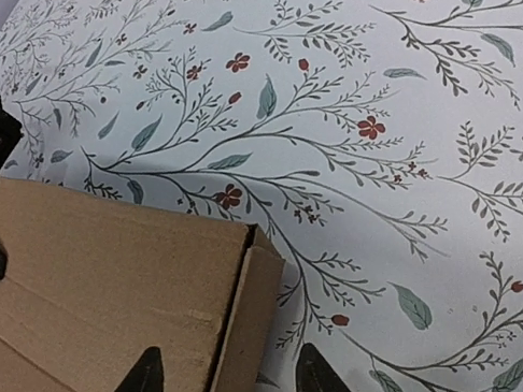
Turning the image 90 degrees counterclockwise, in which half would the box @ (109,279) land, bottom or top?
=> bottom
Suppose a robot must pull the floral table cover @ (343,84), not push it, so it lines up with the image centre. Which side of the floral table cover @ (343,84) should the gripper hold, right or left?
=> left
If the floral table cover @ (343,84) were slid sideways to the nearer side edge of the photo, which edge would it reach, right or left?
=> right
